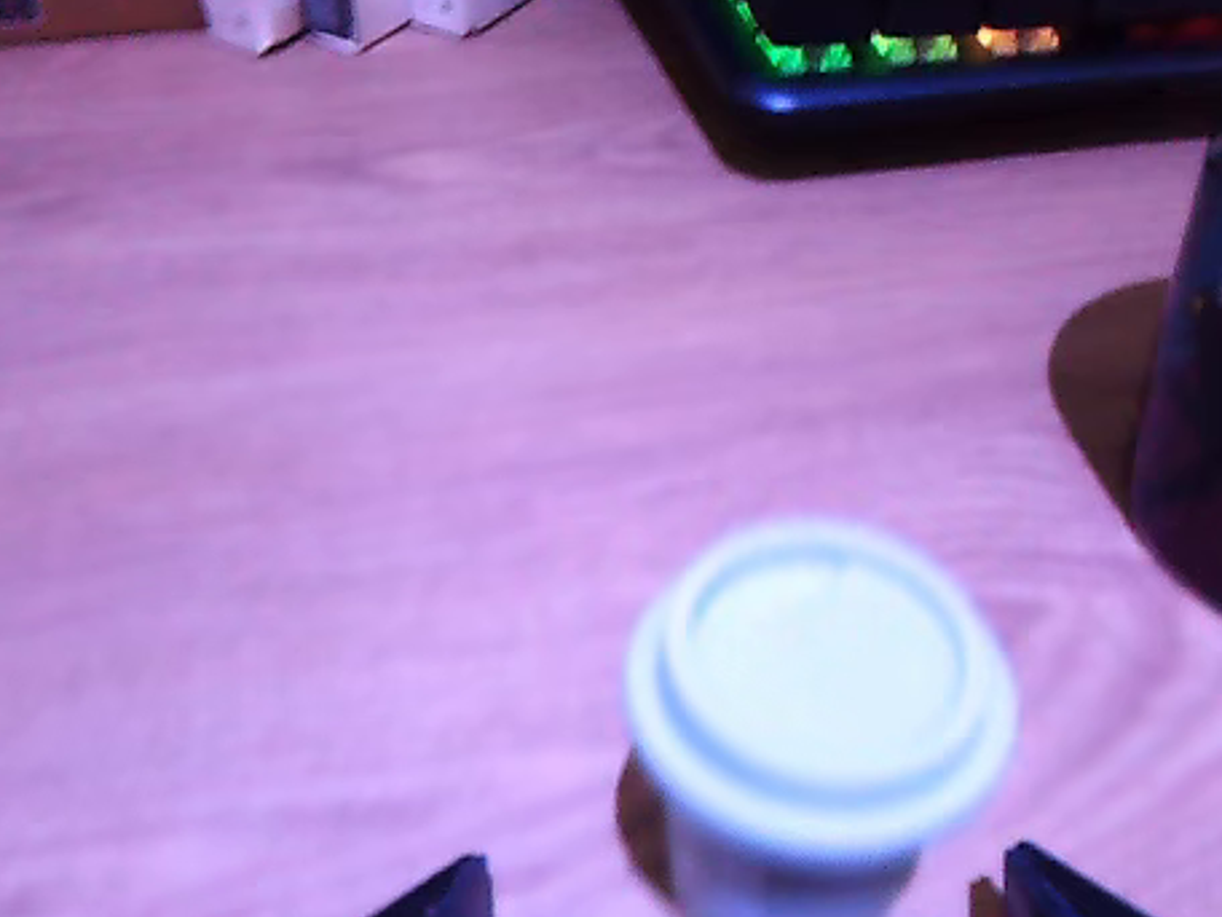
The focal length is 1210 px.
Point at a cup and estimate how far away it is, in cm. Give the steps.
Location: (821, 690)
Endpoints: (649, 609), (925, 842)
Span in pixels = sqrt((925 - 649)**2 + (842 - 609)**2) = 361 px
True span ~ 3.4 cm
Depth = focal length * true span / span in pixels = 1210 * 3.4 / 361 = 11.4 cm
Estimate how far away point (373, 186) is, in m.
0.249
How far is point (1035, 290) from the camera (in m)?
0.235
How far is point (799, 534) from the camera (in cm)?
12.1
